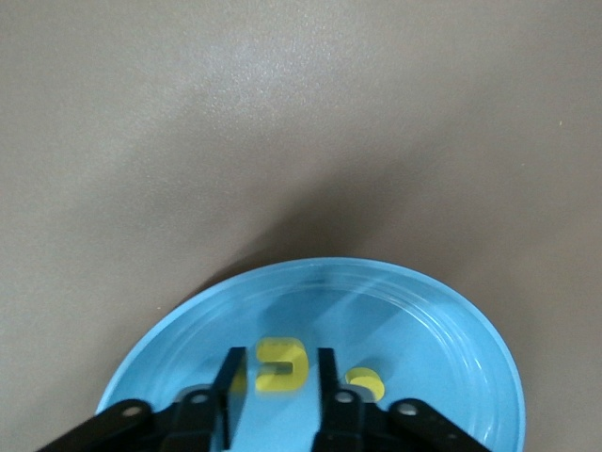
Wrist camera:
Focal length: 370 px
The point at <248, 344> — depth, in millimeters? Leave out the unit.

164

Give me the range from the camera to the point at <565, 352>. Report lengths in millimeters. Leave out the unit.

198

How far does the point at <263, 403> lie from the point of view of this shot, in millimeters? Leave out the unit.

172

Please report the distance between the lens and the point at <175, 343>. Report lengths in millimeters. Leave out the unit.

154

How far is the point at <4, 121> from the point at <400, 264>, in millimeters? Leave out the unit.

176

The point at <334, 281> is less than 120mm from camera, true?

no

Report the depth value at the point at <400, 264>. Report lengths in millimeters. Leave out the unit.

174

